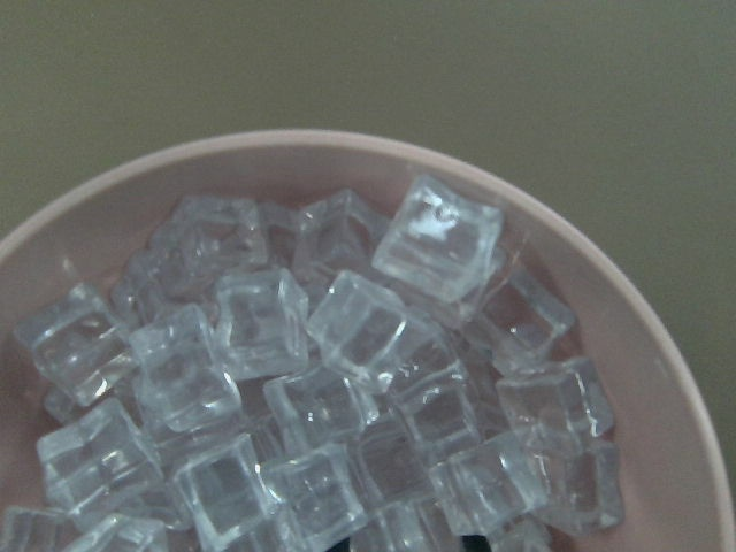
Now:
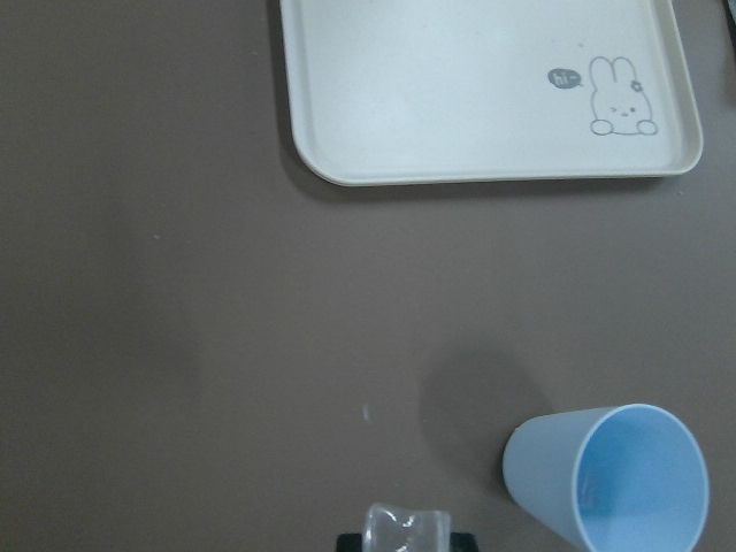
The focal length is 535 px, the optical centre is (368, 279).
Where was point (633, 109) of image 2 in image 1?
out of view
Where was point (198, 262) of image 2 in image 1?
out of view
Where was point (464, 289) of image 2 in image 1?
out of view
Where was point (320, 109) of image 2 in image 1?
out of view
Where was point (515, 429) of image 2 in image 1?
out of view
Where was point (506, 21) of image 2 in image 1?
out of view
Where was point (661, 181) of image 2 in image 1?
out of view
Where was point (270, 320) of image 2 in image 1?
out of view
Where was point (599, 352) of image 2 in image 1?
out of view
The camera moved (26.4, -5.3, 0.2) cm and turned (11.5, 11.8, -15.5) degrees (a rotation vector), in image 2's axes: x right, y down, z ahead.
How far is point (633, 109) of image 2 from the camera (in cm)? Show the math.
Same point in image 1: out of view, so can't triangulate
Depth by eye ≈ 39.7 cm
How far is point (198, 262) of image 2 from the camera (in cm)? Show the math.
Same point in image 1: out of view, so can't triangulate
Depth by eye ≈ 29.0 cm
